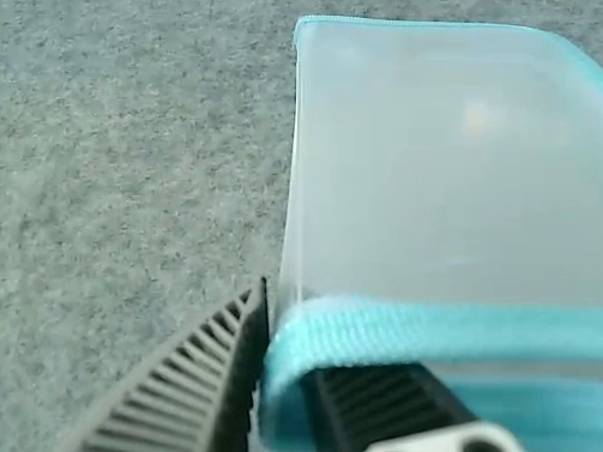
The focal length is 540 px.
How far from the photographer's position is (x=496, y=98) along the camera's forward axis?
233 mm

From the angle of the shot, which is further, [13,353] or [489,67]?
[489,67]

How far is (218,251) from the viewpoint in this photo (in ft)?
0.72

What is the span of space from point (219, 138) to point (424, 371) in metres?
0.18

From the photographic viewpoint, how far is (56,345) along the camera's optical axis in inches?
8.23

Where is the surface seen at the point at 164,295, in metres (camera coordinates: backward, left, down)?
(-0.214, 0.053, 0.027)

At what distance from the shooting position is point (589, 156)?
213 mm

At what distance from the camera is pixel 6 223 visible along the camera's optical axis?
0.24 meters

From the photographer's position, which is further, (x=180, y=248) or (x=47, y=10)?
(x=47, y=10)

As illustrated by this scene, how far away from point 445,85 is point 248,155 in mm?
94

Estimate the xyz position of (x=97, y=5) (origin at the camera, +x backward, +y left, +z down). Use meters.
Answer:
(-0.312, 0.116, -0.126)

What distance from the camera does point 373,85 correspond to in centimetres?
24.0

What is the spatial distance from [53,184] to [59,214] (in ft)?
0.06

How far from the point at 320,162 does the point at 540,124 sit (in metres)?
0.10

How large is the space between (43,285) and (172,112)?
97 millimetres

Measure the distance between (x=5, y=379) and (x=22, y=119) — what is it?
13.1cm

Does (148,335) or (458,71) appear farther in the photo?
(458,71)

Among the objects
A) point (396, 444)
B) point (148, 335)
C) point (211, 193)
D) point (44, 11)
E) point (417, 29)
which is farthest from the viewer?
point (44, 11)

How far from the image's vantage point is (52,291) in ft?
0.72

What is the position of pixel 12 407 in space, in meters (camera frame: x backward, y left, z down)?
(-0.199, 0.102, 0.064)

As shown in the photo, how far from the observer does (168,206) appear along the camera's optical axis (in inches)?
9.25

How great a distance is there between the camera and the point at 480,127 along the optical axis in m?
0.23

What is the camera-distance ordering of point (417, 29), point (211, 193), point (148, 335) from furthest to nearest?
point (417, 29)
point (211, 193)
point (148, 335)
